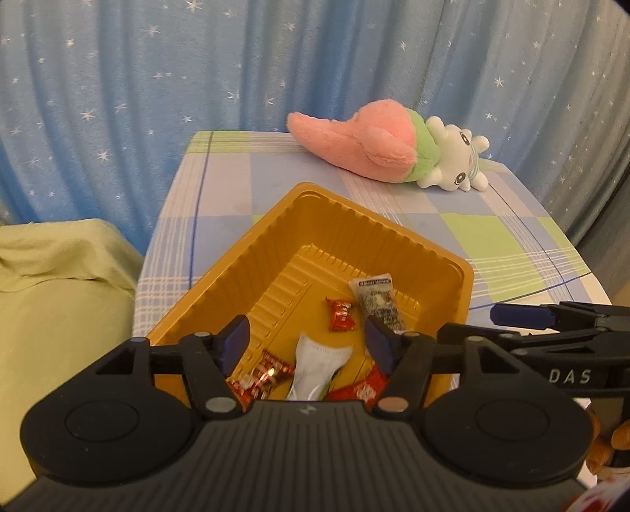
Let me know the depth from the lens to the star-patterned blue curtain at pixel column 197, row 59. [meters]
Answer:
Looks like 0.457 meters.
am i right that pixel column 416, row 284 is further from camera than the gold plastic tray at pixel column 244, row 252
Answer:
Yes
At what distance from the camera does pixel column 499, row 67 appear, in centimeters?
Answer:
Approximately 51.2 centimeters.
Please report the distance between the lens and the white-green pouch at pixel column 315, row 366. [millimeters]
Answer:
Looks like 228 millimeters.
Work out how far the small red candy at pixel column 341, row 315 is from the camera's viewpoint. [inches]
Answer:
Maybe 10.7 inches.
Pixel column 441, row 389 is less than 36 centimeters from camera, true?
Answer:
Yes
